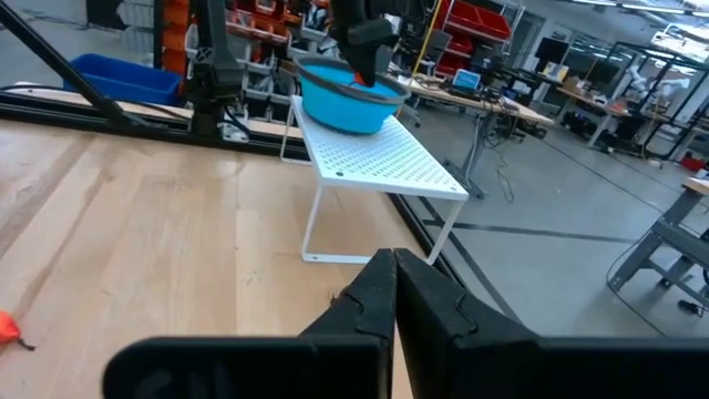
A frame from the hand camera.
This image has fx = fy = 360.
* **pixel (102, 365) distance from lens (m):** 0.3
* **farther from lens, pixel (497, 315) or pixel (431, 83):** pixel (431, 83)
* **closer to camera (pixel (537, 326) vs pixel (434, 112)):** pixel (537, 326)
